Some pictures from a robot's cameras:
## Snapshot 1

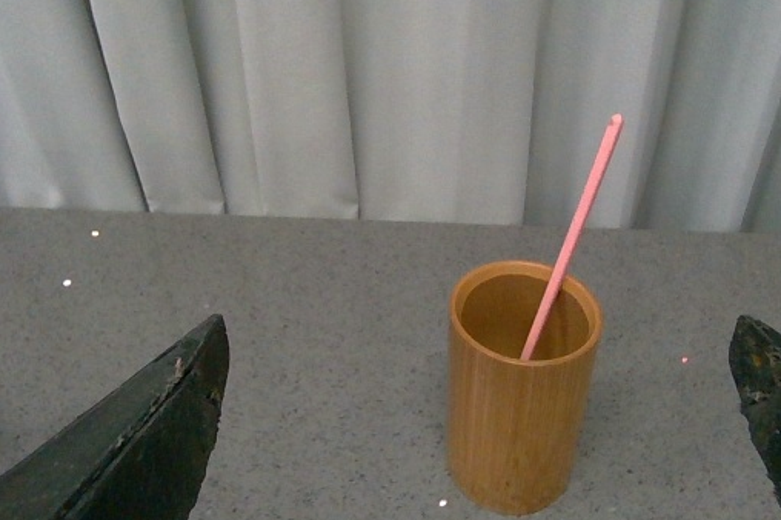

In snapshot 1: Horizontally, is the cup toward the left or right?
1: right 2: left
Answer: 1: right
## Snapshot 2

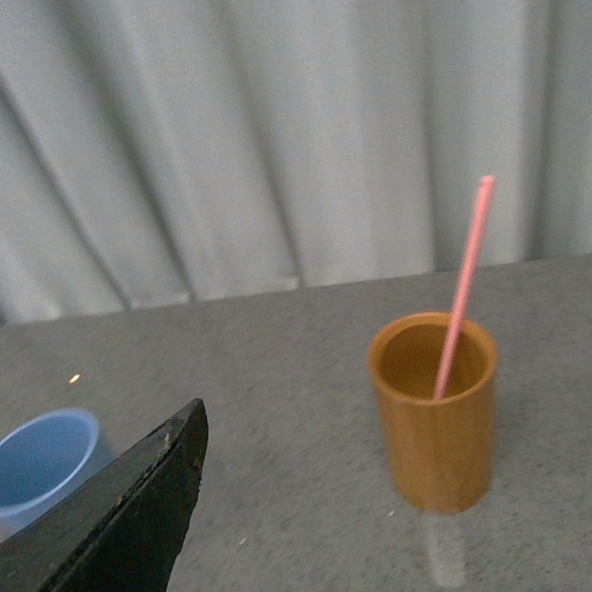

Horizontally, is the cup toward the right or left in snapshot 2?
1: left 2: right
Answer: 2: right
